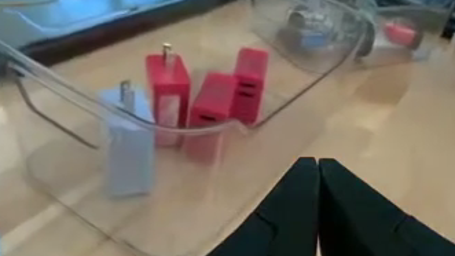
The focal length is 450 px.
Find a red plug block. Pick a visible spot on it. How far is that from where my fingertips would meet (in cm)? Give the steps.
Where the fingertips would meet: pixel (313, 177), depth ~ 11.0 cm
Red plug block: pixel (250, 68), depth ~ 38.9 cm
Forward = object depth - fingertip depth = 38.9 - 11.0 = 27.9 cm
Right of the fingertips ~ -2.9 cm
Down from the fingertips ~ -4.6 cm
Total distance = sqrt(forward**2 + right**2 + down**2) = sqrt(27.9**2 + (-2.9)**2 + (-4.6)**2) = 28.4 cm
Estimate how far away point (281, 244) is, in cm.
6.4
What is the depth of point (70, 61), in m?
0.437
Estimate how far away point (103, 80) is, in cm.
41.7
